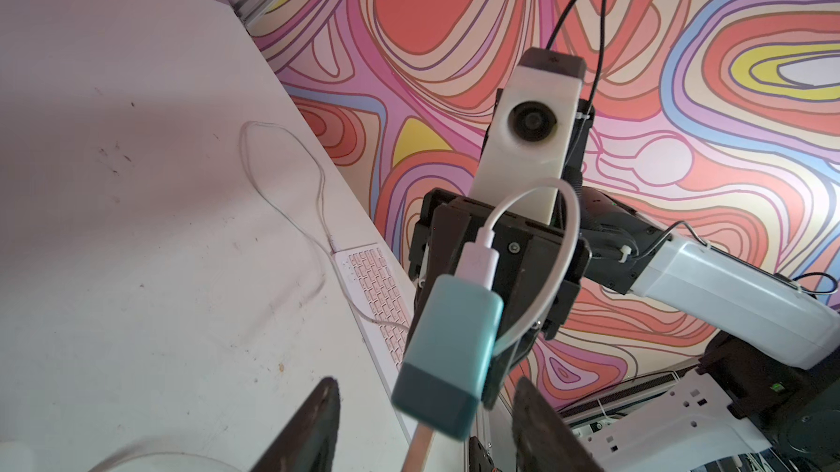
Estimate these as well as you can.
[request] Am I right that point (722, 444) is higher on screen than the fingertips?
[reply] no
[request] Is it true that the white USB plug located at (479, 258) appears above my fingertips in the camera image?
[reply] yes
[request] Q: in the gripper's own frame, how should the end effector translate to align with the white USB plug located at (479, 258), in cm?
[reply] right: 2.5cm, up: 1.2cm
